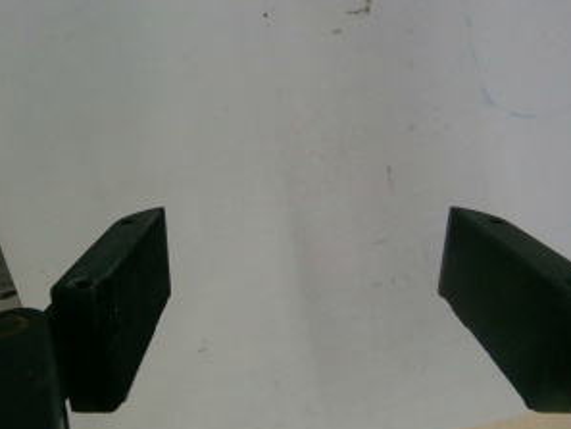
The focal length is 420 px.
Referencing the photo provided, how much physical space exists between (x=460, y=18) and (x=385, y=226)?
126mm

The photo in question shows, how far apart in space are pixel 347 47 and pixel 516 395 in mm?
253

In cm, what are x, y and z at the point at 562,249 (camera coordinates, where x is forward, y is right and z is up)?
(27.1, 17.5, -2.2)

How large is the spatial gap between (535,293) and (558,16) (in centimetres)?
24.1

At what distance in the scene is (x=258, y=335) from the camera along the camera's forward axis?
264 millimetres

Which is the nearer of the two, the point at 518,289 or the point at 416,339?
the point at 518,289

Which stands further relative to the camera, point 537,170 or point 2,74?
point 537,170

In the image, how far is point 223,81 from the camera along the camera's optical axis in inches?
9.29

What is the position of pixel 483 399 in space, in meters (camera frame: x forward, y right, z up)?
(0.285, 0.133, -0.124)

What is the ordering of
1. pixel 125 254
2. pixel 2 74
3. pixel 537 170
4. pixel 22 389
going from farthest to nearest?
pixel 537 170, pixel 2 74, pixel 125 254, pixel 22 389

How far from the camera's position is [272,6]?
231 mm

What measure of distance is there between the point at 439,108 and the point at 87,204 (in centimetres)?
21.5

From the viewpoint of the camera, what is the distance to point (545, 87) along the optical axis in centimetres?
25.2

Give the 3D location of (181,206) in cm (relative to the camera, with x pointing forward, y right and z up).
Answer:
(24.6, -6.2, 0.5)

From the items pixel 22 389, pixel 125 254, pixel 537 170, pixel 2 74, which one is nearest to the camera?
pixel 22 389

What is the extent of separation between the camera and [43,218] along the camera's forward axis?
24.0 cm

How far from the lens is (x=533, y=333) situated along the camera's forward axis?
76 mm

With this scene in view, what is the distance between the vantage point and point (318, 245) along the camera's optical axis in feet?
0.843

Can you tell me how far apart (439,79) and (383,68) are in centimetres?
3.4

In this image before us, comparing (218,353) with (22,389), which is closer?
(22,389)

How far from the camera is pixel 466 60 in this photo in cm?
24.6

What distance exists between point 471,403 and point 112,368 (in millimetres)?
282

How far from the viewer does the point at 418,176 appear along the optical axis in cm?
25.5
